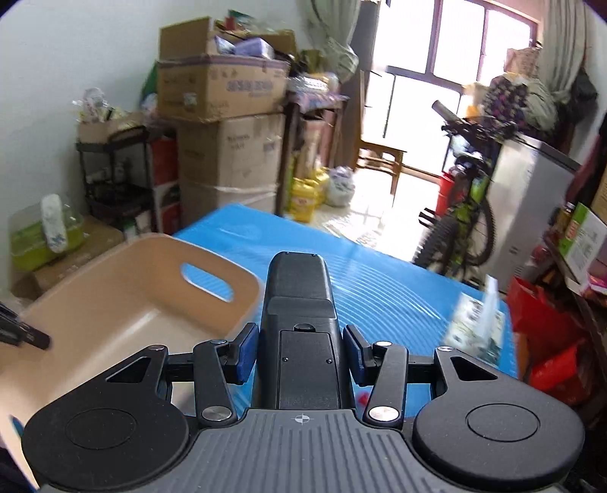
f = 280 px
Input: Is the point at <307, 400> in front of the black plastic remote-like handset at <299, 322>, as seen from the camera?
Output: yes
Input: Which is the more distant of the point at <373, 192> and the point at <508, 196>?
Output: point at <373, 192>
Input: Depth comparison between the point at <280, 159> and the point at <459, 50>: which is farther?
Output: point at <459, 50>
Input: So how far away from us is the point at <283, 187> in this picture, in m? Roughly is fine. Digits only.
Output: 1.4
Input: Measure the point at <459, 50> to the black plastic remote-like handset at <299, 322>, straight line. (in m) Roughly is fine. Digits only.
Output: 3.3
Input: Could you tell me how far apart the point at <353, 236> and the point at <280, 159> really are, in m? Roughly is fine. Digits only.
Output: 0.6
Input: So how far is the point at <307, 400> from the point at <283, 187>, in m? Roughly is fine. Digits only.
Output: 1.4
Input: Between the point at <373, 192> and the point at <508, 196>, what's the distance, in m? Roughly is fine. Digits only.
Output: 1.1
